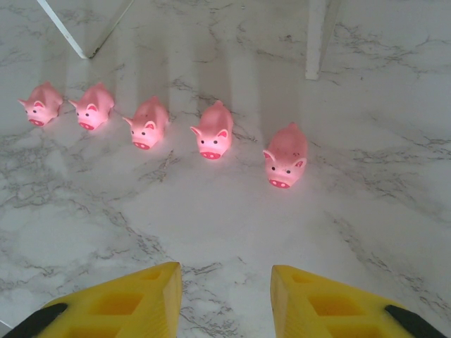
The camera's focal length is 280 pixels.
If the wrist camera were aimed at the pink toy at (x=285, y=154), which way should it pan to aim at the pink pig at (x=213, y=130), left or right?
left

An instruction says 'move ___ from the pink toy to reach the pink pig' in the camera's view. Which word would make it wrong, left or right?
right

